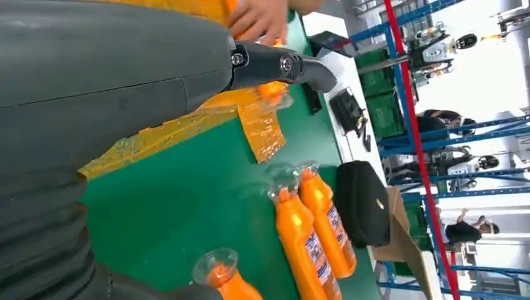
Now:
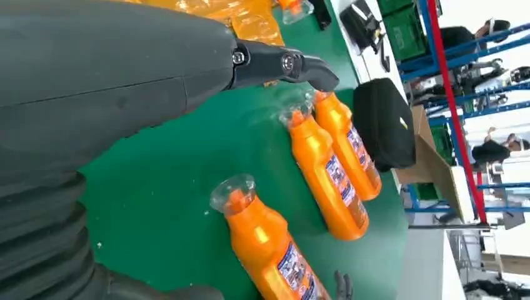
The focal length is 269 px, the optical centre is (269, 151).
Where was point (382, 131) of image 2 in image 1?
[360, 210]
